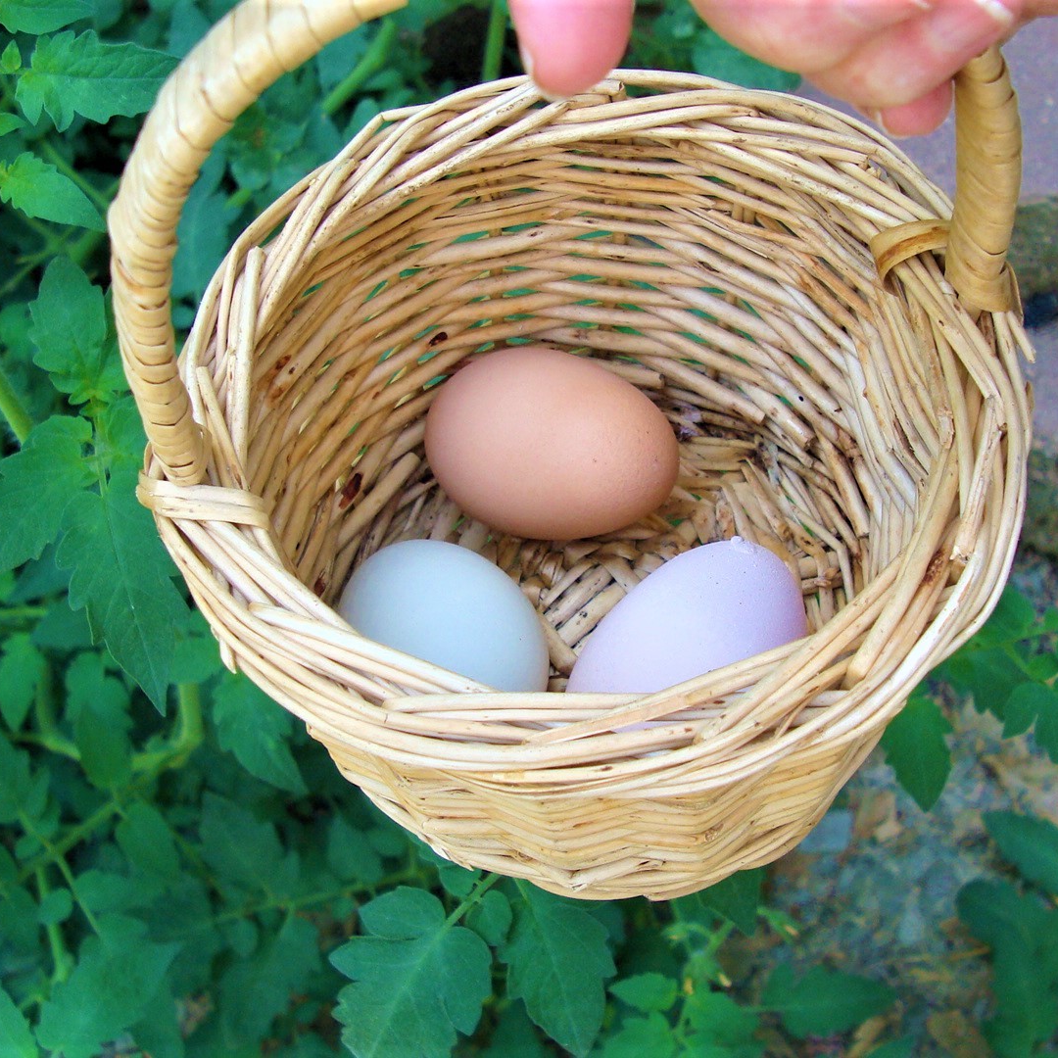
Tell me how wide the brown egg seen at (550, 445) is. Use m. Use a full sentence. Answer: The width across the brown egg seen at (550, 445) works out to 0.040 metres.
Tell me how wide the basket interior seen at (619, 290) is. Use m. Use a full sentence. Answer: The width across the basket interior seen at (619, 290) works out to 0.169 metres.
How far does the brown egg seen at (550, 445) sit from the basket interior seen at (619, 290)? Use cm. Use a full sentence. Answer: Taking depth into account, the basket interior seen at (619, 290) and the brown egg seen at (550, 445) are 4.2 centimetres apart.
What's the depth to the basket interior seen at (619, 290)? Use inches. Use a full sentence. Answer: Relative to the camera, the basket interior seen at (619, 290) sits at a depth of 14.6 inches.
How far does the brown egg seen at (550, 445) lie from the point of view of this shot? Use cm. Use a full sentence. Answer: In this image, the depth of the brown egg seen at (550, 445) is roughly 35.2 centimetres.
